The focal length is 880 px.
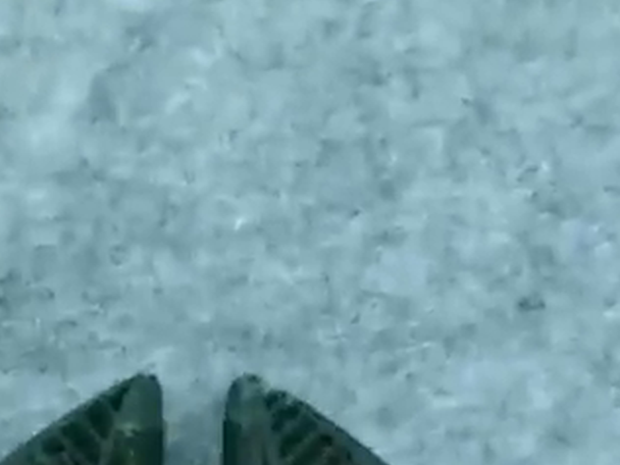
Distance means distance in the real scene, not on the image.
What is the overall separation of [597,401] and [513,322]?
0.053 ft

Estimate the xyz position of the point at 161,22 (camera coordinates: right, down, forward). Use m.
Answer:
(-0.021, -0.029, 0.122)

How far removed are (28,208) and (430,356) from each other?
0.060 meters

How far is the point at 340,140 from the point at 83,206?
0.122 ft

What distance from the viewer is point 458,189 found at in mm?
128

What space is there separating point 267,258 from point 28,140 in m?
0.037

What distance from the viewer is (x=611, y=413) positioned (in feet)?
0.426

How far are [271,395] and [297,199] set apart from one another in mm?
27

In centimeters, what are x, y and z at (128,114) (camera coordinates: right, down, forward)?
(-2.5, -1.6, 12.1)

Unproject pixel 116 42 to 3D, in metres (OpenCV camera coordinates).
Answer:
(-0.027, -0.026, 0.121)

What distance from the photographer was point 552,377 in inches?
5.07

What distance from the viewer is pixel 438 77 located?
0.128 metres

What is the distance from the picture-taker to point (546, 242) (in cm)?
12.9

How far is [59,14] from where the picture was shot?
0.120 metres

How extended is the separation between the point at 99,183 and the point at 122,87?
1.4cm

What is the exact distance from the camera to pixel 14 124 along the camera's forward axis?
119mm

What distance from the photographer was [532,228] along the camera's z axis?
0.424 feet

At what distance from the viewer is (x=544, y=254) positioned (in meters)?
0.129
